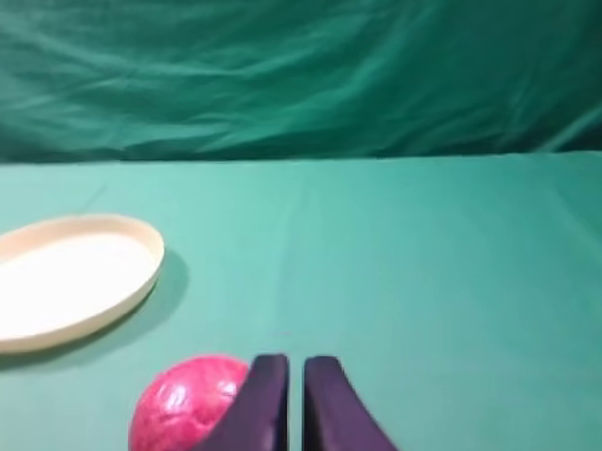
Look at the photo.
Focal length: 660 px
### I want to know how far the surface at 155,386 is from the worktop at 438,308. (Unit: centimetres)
Roughly 22.7 centimetres in a straight line.

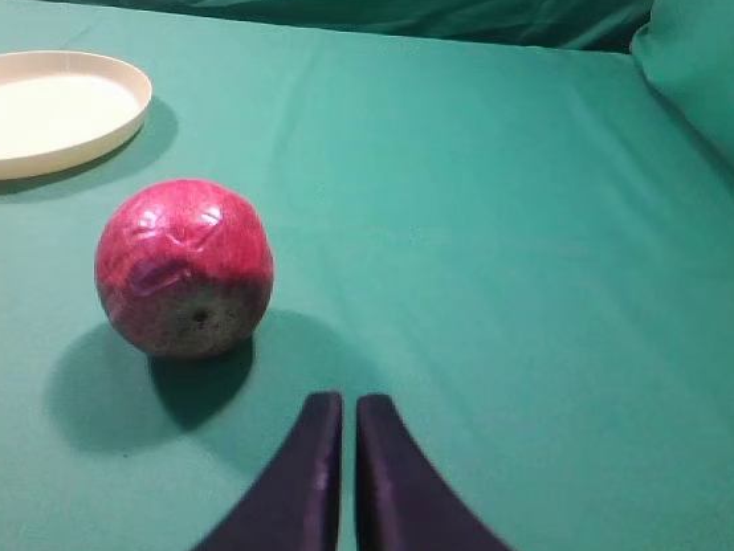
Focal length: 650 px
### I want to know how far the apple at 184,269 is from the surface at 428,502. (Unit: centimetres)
Roughly 19.9 centimetres in a straight line.

